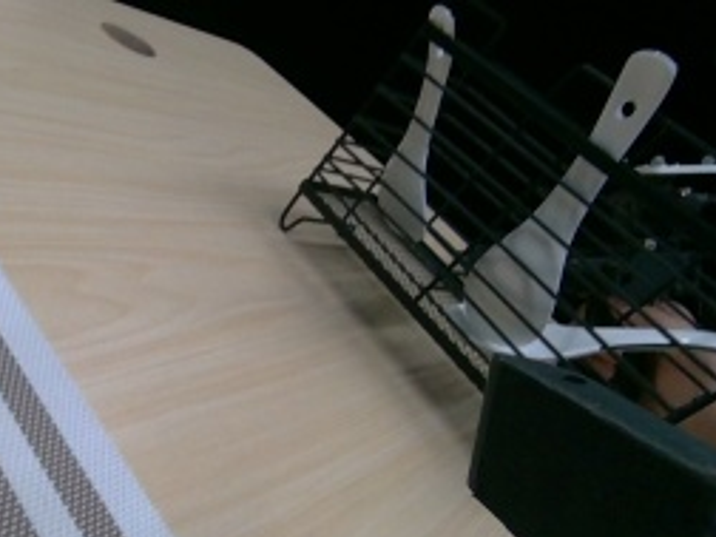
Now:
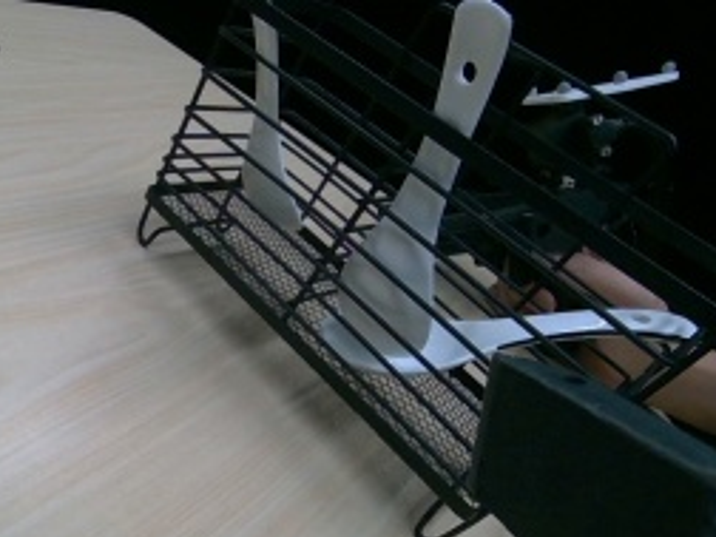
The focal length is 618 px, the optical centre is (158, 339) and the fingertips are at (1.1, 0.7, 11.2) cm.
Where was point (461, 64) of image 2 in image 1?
[622, 103]
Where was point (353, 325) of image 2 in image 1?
[485, 310]
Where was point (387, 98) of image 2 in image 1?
[544, 118]
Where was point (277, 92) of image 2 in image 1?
[437, 105]
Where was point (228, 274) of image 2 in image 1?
[368, 257]
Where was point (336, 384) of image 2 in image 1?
[459, 360]
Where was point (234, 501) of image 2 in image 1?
[364, 434]
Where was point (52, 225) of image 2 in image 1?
[213, 198]
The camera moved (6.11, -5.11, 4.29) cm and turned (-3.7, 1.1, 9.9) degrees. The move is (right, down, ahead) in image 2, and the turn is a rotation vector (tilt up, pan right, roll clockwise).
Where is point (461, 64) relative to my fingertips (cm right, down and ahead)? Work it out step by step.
Same point in image 1: (622, 103)
Lens distortion: small
With the camera's turn undone = (622, 103) rotated by (3.7, -1.1, -9.9) degrees = (566, -18)
Shift in x = 566 - 461 = 105 px
Pixels from centre = 566 - 158 = 408 px
Depth = (focal length * move right - pixels from centre * move ahead) / shift = (618 * 6.11 - 408 * 4.29) / 105 = (3775.98 - 1750.32) / 105 = 2025.66 / 105 = 19.3 cm
Right of the camera ~ 9.6 cm
Down from the camera ~ -8.7 cm
Offset = (right, down, depth) - fingertips = (9.6, -8.7, 19.3) - (1.1, 0.7, 11.2) = (8.5, -9.4, 8.1) cm
Would closing now pinch that exact spot? no
